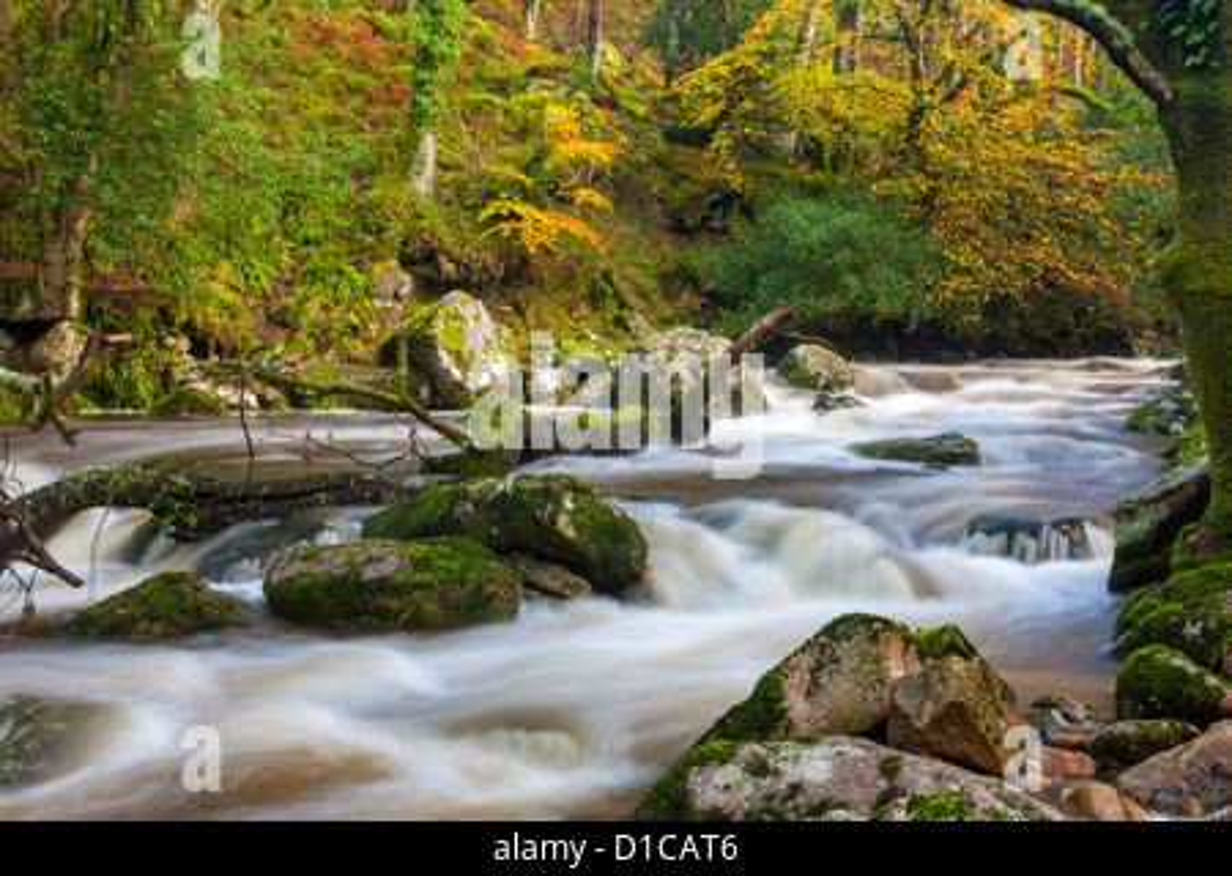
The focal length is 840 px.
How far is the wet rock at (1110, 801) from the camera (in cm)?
292.8
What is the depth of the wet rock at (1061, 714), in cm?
381.4
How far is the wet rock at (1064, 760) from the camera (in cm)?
327.1
